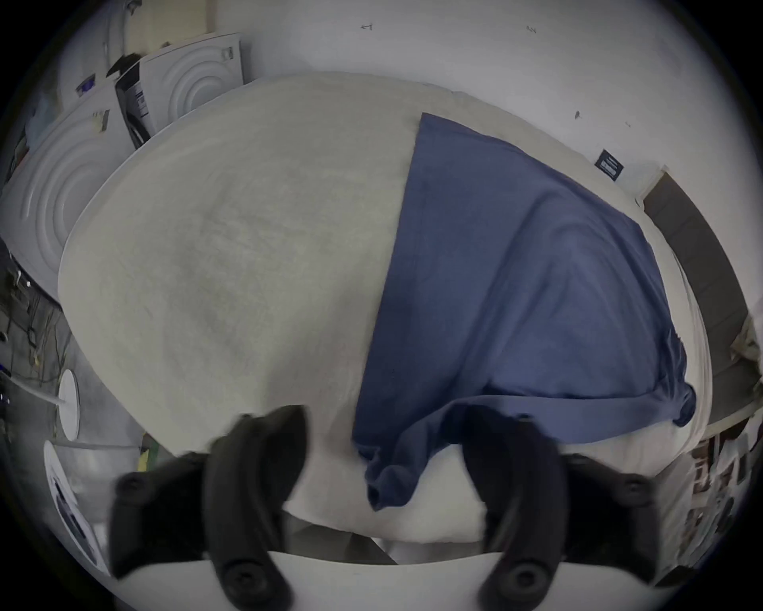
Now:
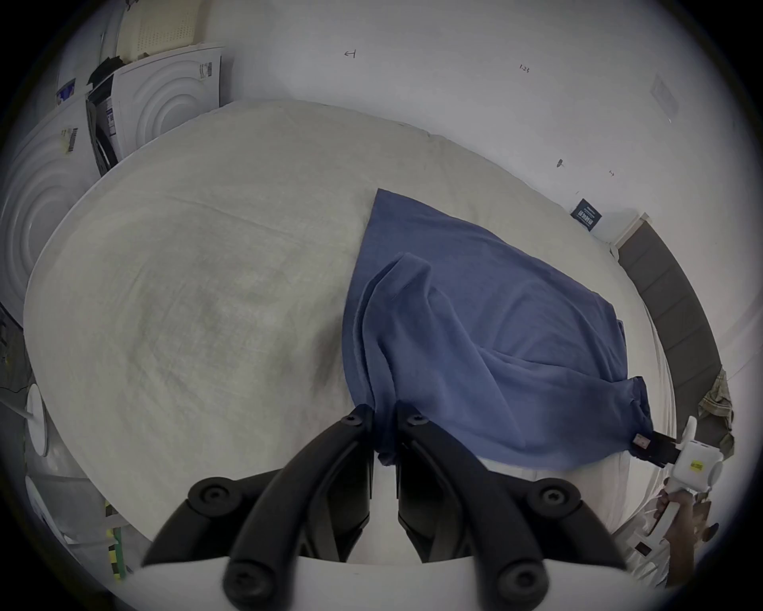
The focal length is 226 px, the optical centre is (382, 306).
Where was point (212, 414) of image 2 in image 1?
[297, 238]
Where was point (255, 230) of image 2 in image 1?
[324, 136]
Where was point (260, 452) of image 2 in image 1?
[347, 263]
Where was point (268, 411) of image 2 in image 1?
[356, 230]
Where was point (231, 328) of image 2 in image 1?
[316, 183]
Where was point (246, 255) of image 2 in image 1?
[321, 148]
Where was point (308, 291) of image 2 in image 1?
[381, 164]
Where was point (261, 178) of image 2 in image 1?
[317, 112]
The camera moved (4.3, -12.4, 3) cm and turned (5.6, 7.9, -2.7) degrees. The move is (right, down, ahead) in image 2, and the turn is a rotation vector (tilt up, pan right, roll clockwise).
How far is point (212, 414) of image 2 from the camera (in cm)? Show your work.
In image 1: (297, 238)
Lens distortion: too large to triangulate
Depth by eye: about 12.9 cm
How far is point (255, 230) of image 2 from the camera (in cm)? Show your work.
In image 1: (324, 136)
Lens distortion: too large to triangulate
Depth by eye: about 22.7 cm
